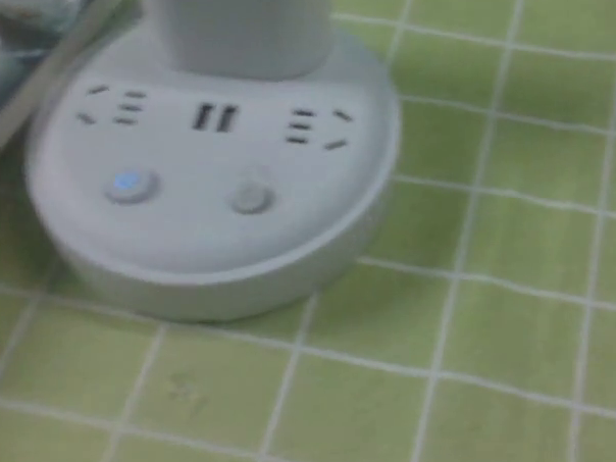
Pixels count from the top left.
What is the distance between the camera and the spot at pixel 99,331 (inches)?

Along the camera's viewing axis, the spot at pixel 99,331 is 13 in out.

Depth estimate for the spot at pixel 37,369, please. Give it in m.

Along the camera's viewing axis, the spot at pixel 37,369 is 0.32 m out.

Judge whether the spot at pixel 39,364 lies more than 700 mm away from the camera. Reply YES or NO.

NO

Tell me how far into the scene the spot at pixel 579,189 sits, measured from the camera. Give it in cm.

From the viewpoint of this photo, the spot at pixel 579,189 is 35 cm away.

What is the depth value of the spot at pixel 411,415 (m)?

Along the camera's viewing axis, the spot at pixel 411,415 is 0.31 m out.

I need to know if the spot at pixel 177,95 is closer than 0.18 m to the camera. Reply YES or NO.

NO

